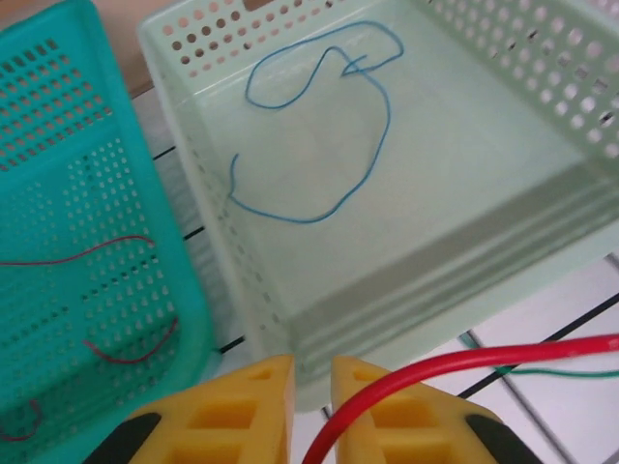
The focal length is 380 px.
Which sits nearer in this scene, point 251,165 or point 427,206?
point 427,206

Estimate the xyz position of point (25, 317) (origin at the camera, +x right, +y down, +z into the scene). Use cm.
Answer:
(-22.9, 6.8, 30.8)

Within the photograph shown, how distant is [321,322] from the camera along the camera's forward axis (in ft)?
0.831

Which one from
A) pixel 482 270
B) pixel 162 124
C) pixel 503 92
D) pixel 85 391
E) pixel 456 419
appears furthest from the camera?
pixel 162 124

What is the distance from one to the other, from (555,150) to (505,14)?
0.106 m

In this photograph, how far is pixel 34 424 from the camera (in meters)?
0.265

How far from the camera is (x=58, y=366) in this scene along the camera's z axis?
28.2 centimetres

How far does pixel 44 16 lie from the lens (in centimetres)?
31.1

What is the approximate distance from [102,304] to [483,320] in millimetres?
273

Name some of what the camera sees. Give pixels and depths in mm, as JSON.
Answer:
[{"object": "mint basket", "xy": [435, 280], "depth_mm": 250}]

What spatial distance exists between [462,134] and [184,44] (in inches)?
10.04

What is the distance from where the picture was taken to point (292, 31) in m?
0.375

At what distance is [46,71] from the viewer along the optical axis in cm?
33.6

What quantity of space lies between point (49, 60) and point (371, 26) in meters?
0.295

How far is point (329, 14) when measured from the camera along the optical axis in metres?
0.377

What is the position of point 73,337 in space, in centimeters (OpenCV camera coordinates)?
(-18.0, 7.9, 29.0)

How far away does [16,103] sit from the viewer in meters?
0.344

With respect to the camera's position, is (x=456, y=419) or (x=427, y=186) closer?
(x=456, y=419)
